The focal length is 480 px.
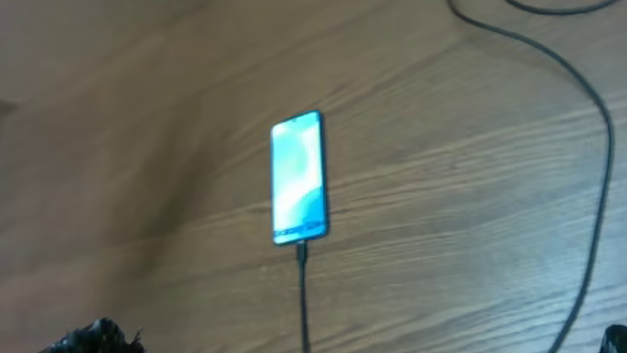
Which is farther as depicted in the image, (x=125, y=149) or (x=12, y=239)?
(x=12, y=239)

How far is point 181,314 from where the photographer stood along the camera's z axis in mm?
638

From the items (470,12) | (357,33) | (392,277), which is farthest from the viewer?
(357,33)

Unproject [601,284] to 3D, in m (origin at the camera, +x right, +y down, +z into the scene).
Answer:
(0.239, 0.090, 0.371)

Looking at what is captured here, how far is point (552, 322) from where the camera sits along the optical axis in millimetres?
384

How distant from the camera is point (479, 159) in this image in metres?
0.461

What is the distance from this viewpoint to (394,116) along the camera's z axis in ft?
1.749

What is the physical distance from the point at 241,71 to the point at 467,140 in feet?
1.201

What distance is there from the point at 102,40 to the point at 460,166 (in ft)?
2.339

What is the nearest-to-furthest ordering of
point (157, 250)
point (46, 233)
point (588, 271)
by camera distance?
point (588, 271)
point (157, 250)
point (46, 233)

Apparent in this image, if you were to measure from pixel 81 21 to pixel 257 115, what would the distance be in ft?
1.349

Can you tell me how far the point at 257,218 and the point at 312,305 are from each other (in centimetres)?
13.7

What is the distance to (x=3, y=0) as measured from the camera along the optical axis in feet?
2.659

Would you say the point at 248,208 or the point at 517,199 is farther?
the point at 248,208

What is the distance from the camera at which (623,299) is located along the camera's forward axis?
1.175ft

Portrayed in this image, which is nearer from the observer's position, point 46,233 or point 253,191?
point 253,191

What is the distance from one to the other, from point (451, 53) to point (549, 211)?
20.6 centimetres

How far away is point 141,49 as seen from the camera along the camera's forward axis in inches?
34.36

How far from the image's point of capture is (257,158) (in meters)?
0.637

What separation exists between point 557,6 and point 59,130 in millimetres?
881

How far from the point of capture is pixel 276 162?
0.605 metres

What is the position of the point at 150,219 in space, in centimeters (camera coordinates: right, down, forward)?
(-23.4, 6.3, 72.6)

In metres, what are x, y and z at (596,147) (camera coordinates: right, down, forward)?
(0.254, -0.026, 0.400)
